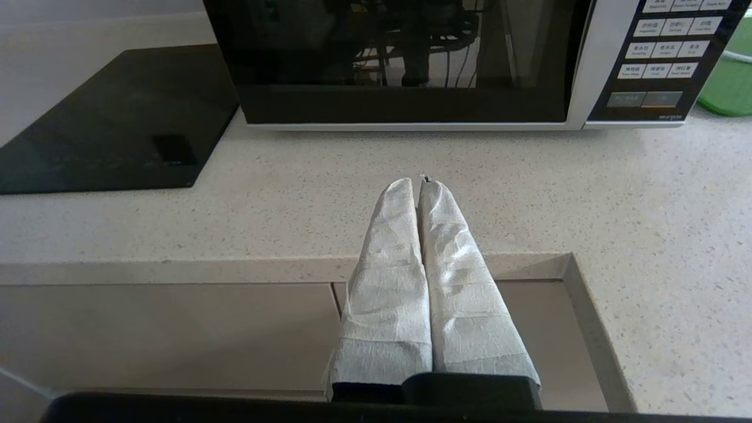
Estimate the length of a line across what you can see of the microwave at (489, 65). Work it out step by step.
Real size ≈ 50.4 cm
Opposite edges: (227, 65), (714, 65)
Apparent size = 714 - 227 = 487 px
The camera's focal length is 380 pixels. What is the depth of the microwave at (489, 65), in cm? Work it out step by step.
Distance = focal length * real size / apparent size = 380 * 50.4 / 487 = 39.3 cm
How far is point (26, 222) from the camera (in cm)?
41.8
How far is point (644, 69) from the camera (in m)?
0.374
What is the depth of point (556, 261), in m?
0.347
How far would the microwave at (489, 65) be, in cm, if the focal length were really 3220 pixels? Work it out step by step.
Distance = focal length * real size / apparent size = 3220 * 50.4 / 487 = 333.2 cm
